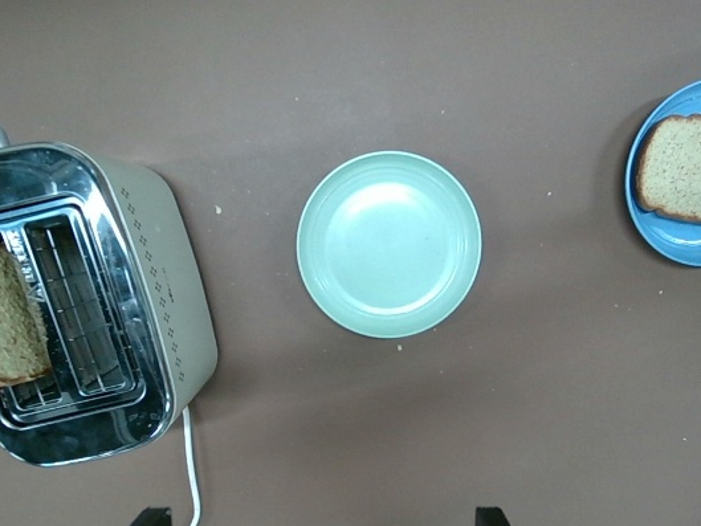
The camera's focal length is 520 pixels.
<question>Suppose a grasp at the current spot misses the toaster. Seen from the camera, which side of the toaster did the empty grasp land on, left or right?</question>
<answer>right</answer>
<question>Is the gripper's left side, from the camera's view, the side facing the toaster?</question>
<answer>yes</answer>
